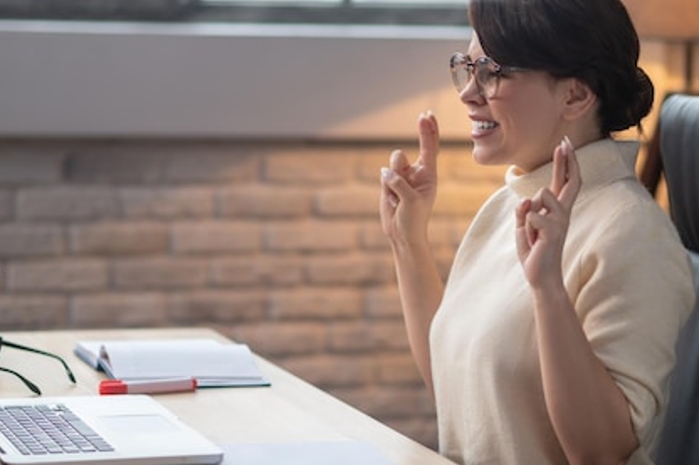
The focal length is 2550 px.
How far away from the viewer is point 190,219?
5.47 meters

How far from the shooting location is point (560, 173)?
2.89 metres

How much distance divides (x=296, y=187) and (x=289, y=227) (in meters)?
0.09

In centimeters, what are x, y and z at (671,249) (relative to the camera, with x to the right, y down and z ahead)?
(37, 2, 295)

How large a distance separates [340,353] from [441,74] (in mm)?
657

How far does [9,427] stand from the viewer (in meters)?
2.95

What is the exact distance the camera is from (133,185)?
5.42 meters

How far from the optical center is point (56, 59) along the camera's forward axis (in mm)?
5257

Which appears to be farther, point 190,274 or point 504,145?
point 190,274

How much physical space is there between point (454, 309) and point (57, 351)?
0.74 metres

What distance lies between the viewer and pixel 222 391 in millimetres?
3376

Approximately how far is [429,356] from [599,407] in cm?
77

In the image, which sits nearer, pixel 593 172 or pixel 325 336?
pixel 593 172

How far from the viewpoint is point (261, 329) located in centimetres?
555

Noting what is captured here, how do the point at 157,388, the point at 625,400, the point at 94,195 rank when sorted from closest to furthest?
1. the point at 625,400
2. the point at 157,388
3. the point at 94,195

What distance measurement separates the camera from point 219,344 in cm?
370

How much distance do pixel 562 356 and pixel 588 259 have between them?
0.21 meters

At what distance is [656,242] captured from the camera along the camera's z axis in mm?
2948

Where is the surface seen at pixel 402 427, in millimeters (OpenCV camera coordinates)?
(119, 436, 5703)

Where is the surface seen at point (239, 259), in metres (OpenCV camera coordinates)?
(-0.24, 0.06, 5.52)

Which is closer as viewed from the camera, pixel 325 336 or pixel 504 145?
pixel 504 145

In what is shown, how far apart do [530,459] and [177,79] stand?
99.1 inches

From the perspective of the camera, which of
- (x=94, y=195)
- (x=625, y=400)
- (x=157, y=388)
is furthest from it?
(x=94, y=195)
